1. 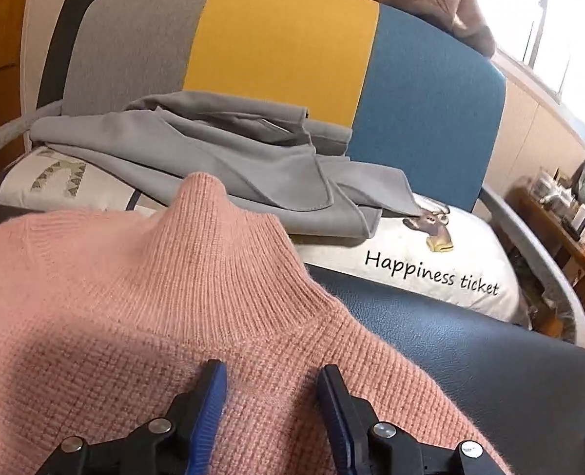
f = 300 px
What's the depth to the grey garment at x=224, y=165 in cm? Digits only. 43.0
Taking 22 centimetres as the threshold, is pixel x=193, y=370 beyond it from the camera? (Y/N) N
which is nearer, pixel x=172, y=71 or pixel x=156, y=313 pixel x=156, y=313
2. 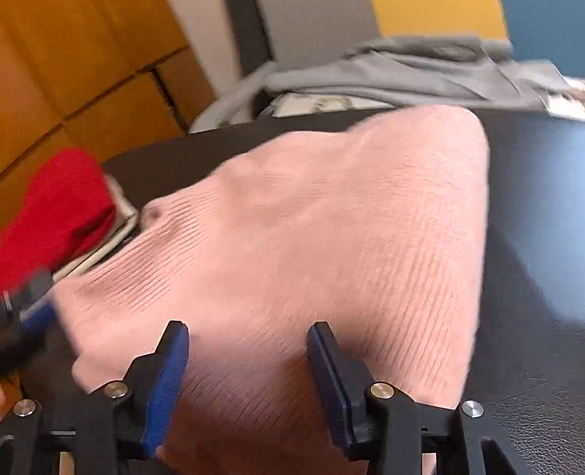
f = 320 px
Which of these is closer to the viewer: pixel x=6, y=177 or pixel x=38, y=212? pixel x=38, y=212
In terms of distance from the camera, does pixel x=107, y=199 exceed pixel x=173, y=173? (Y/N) N
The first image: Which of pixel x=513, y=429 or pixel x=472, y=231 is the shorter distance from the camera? pixel x=513, y=429
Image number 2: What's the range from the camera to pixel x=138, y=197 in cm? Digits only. 50.1
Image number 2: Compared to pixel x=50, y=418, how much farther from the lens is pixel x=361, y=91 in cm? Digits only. 62.2
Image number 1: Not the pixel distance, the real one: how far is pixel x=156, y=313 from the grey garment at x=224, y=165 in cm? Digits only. 34.6
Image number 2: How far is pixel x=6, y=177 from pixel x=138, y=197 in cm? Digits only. 51.6
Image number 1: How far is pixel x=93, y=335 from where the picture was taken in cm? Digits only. 9.9
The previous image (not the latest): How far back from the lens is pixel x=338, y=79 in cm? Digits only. 56.7
